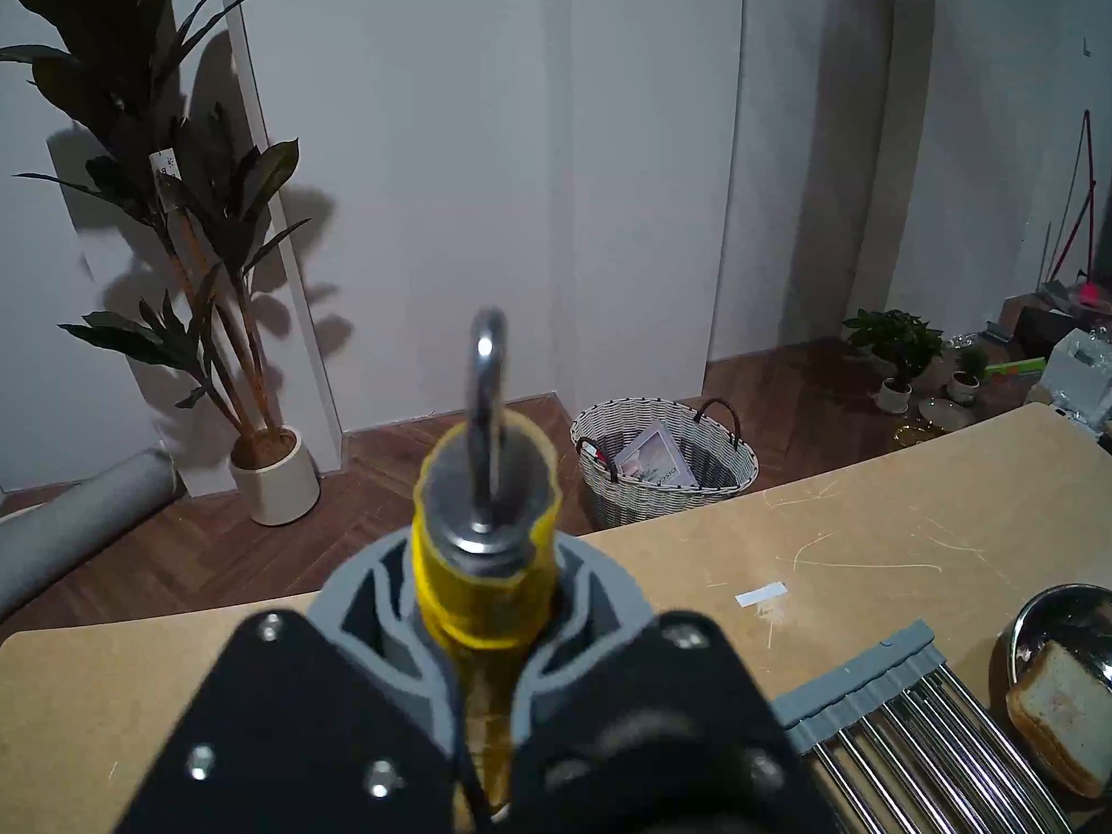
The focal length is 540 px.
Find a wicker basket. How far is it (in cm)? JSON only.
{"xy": [720, 458], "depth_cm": 124.2}
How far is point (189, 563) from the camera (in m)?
1.410
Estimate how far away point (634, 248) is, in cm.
159.4
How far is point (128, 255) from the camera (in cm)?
127.9
